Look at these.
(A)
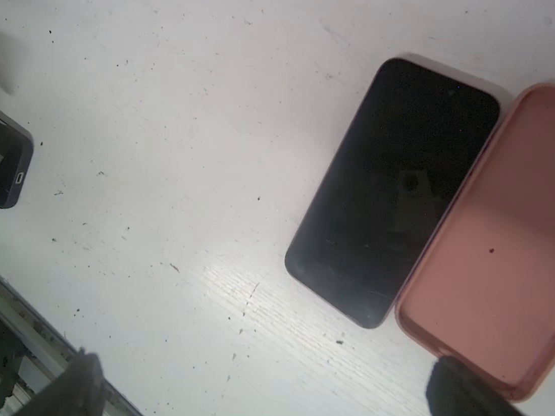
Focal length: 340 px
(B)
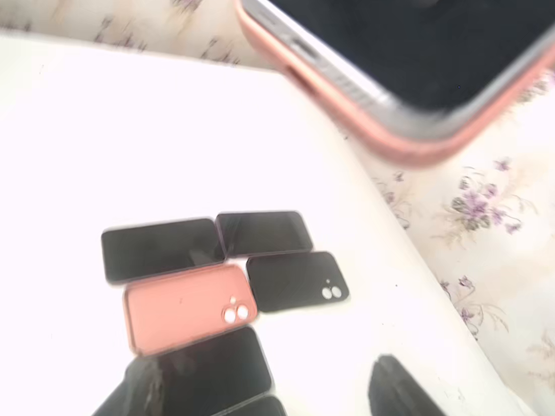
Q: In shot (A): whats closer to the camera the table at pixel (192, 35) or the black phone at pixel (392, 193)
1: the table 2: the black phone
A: 2: the black phone
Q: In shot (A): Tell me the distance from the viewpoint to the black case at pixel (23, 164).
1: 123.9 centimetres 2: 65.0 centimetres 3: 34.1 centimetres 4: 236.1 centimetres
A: 3: 34.1 centimetres
